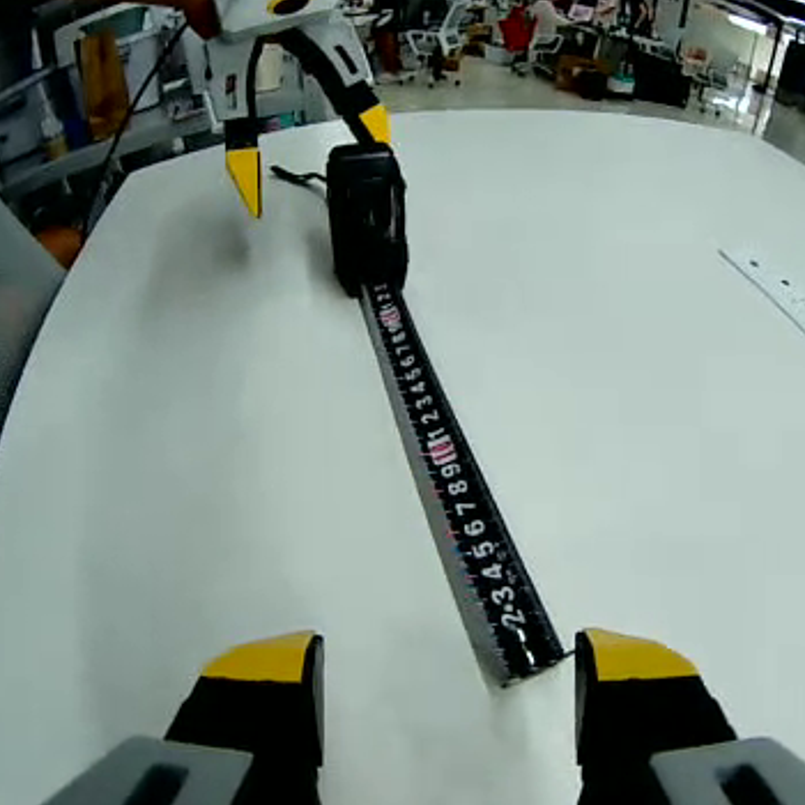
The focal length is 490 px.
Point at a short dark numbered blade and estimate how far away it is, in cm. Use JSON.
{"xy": [504, 615], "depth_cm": 16.5}
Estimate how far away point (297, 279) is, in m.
0.315
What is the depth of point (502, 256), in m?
0.342
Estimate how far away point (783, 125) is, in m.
3.777
